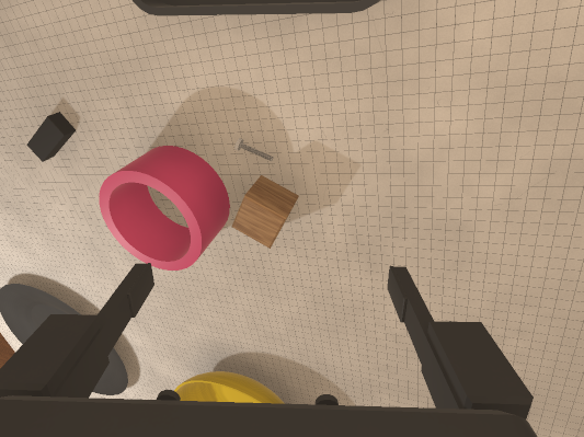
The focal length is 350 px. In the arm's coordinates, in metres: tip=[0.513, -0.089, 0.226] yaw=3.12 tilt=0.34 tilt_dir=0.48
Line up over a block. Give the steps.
Block: at (50, 136)
Where the gripper would land: (334, 148)
Error right in the image ~ -0.259 m
Error up in the image ~ -0.017 m (as if seen from straight overhead; perspective puts the point's pixel above the landing spot)
Image right, in the arm's axes = (cos(yaw), sin(yaw)) = (cos(3.12), sin(3.12)) = (-1.000, 0.022)
Image up, in the arm's axes = (-sin(yaw), cos(yaw)) = (-0.022, -1.000)
Move = error right * image right + error up * image up = -0.259 * (-1.000, 0.022) + (-0.017) * (-0.022, -1.000) = (0.259, 0.011) m
Goal = tip + move = (0.513, -0.089) + (0.259, 0.011) = (0.772, -0.078) m
Length of the move = sqrt(0.259**2 + 0.011**2) = 0.259 m
Lined up before moving (within 0.02 m)? 0.259 >= 0.02, so no
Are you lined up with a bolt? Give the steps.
Bolt: at (251, 149)
Where the gripper would land: (334, 148)
Error right in the image ~ -0.062 m
Error up in the image ~ -0.007 m
Image right, in the arm's axes = (cos(yaw), sin(yaw)) = (cos(3.12), sin(3.12)) = (-1.000, 0.022)
Image up, in the arm's axes = (-sin(yaw), cos(yaw)) = (-0.022, -1.000)
Move = error right * image right + error up * image up = -0.062 * (-1.000, 0.022) + (-0.007) * (-0.022, -1.000) = (0.062, 0.006) m
Goal = tip + move = (0.513, -0.089) + (0.062, 0.006) = (0.575, -0.083) m
Length of the move = sqrt(0.062**2 + 0.006**2) = 0.062 m
Lined up (within 0.02 m)? 0.062 >= 0.02, so no
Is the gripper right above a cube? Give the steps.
Cube: at (264, 210)
Where the gripper would land: (334, 148)
Error right in the image ~ -0.041 m
Error up in the image ~ -0.040 m
Image right, in the arm's axes = (cos(yaw), sin(yaw)) = (cos(3.12), sin(3.12)) = (-1.000, 0.022)
Image up, in the arm's axes = (-sin(yaw), cos(yaw)) = (-0.022, -1.000)
Move = error right * image right + error up * image up = -0.041 * (-1.000, 0.022) + (-0.040) * (-0.022, -1.000) = (0.042, 0.039) m
Goal = tip + move = (0.513, -0.089) + (0.042, 0.039) = (0.555, -0.050) m
Length of the move = sqrt(0.042**2 + 0.039**2) = 0.057 m
Lined up (within 0.02 m)? 0.057 >= 0.02, so no
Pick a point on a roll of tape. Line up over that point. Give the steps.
Roll of tape: at (149, 221)
Where the gripper would land: (334, 148)
Error right in the image ~ -0.164 m
Error up in the image ~ -0.090 m
Image right, in the arm's axes = (cos(yaw), sin(yaw)) = (cos(3.12), sin(3.12)) = (-1.000, 0.022)
Image up, in the arm's axes = (-sin(yaw), cos(yaw)) = (-0.022, -1.000)
Move = error right * image right + error up * image up = -0.164 * (-1.000, 0.022) + (-0.090) * (-0.022, -1.000) = (0.166, 0.086) m
Goal = tip + move = (0.513, -0.089) + (0.166, 0.086) = (0.679, -0.003) m
Length of the move = sqrt(0.166**2 + 0.086**2) = 0.187 m
Lined up before moving (within 0.02 m)? 0.187 >= 0.02, so no
